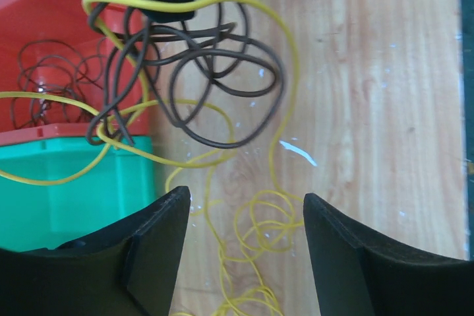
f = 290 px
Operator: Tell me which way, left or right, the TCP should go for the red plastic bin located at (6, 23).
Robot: Left
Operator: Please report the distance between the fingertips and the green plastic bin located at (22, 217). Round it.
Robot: 0.28 m
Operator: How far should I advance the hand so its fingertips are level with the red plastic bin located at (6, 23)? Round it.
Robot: 0.17 m
